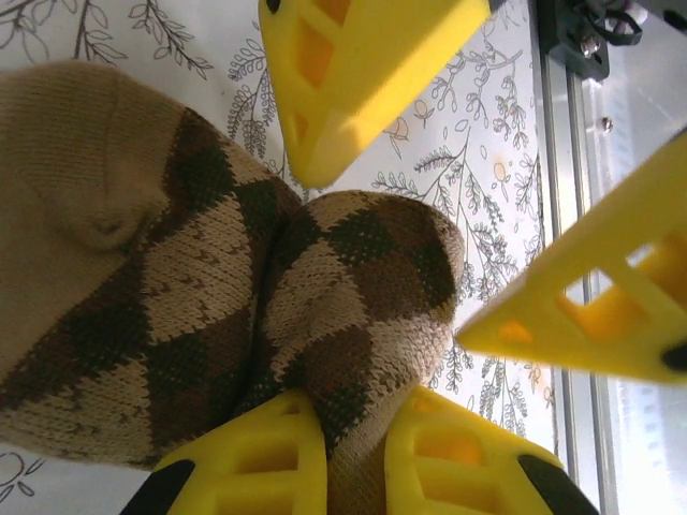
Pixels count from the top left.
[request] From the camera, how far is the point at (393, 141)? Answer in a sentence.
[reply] The point at (393, 141) appears at a camera distance of 6.2 in.
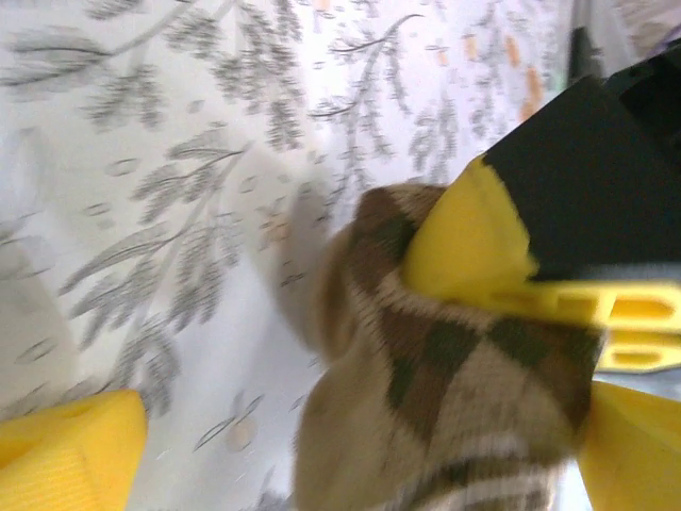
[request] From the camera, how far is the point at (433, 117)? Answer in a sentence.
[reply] The point at (433, 117) appears at a camera distance of 8.4 in.
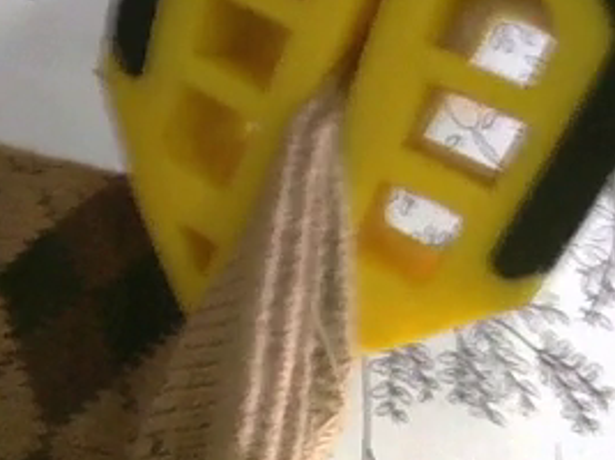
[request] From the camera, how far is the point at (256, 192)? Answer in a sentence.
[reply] The point at (256, 192) appears at a camera distance of 3.8 in.
